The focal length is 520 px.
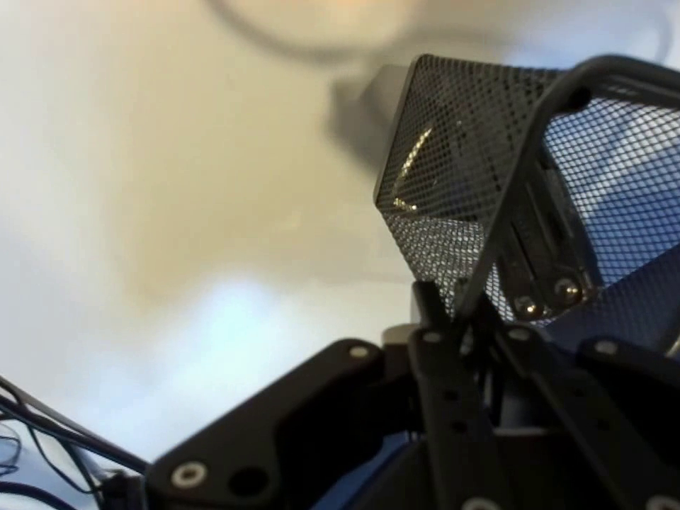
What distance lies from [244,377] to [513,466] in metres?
0.295

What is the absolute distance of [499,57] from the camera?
24.2cm

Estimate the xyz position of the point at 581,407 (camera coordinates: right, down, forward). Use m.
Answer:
(0.043, 0.027, 0.092)

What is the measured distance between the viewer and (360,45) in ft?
0.757

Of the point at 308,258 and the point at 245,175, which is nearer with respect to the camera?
the point at 245,175

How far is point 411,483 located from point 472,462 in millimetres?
12

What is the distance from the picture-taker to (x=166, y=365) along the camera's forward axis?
1.121ft

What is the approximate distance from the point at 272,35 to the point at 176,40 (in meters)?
0.040

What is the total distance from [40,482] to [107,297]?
0.205 meters

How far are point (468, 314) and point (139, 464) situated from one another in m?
0.351

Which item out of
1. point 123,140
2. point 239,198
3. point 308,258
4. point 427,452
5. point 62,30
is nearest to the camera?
point 427,452

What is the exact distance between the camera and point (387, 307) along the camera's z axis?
1.100ft

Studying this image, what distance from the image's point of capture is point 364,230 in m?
0.294

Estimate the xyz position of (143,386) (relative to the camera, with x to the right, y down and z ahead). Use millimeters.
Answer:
(-132, 88, 351)

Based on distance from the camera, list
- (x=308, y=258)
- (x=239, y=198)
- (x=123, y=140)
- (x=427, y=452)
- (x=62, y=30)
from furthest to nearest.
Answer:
(x=308, y=258)
(x=239, y=198)
(x=123, y=140)
(x=62, y=30)
(x=427, y=452)

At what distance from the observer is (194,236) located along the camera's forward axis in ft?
0.924

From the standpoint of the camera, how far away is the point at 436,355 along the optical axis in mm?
118

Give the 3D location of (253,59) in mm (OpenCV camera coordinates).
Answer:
(-38, -86, 229)

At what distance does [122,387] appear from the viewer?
0.350 m

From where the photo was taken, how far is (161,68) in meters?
0.227

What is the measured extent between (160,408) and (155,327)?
0.265 ft

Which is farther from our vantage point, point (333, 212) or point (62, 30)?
point (333, 212)
